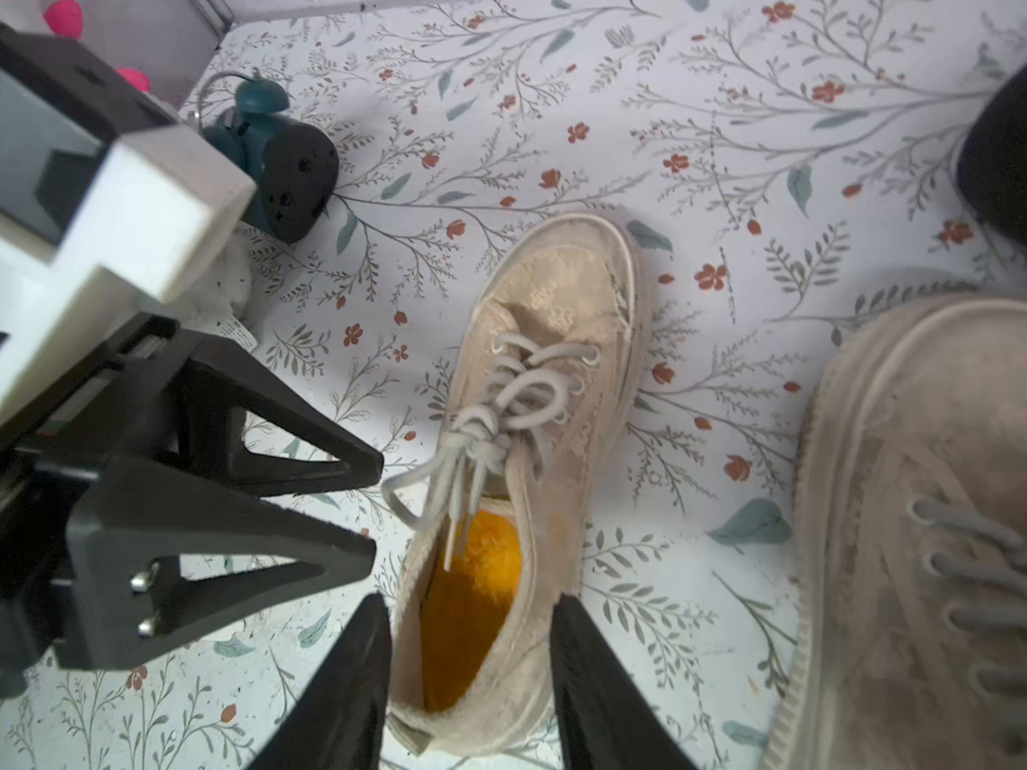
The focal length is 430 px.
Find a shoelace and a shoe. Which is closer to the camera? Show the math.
Shoelace: pixel (528, 394), depth ≈ 17.7 cm
Shoe: pixel (584, 327), depth ≈ 20.5 cm
Comparison: 17.7 < 20.5
Closer: shoelace
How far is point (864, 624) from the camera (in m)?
0.140
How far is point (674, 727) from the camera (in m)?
0.186
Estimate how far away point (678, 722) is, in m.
0.186
